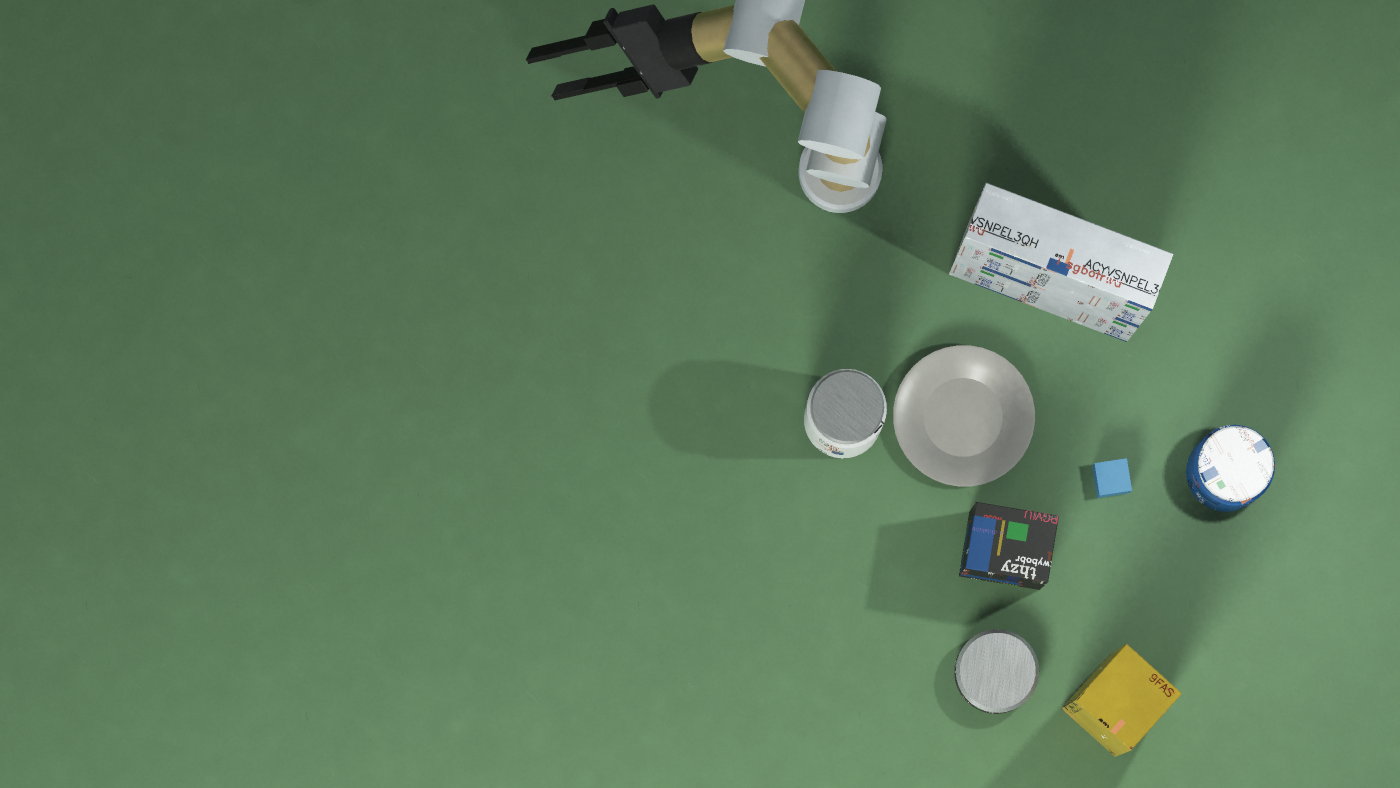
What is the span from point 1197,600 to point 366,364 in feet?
2.903

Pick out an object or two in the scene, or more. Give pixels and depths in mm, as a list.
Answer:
- can (996, 671): 5450 mm

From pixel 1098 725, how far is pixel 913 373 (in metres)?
0.426

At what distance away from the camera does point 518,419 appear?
550.8cm

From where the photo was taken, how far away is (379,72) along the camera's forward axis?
5543 millimetres

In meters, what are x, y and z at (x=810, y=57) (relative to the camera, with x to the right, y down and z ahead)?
(0.106, -0.324, 5.175)

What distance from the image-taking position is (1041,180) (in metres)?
5.537

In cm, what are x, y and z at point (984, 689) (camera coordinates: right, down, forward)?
(28.9, 30.0, 544.8)

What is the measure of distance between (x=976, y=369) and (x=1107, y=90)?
0.322 meters

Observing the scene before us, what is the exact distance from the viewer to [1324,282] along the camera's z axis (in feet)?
18.137

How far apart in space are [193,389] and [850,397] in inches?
26.91

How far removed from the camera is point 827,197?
216.45 inches

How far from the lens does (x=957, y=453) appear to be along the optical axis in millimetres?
5503

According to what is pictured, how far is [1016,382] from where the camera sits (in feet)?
18.038

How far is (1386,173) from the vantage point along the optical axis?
554.0cm
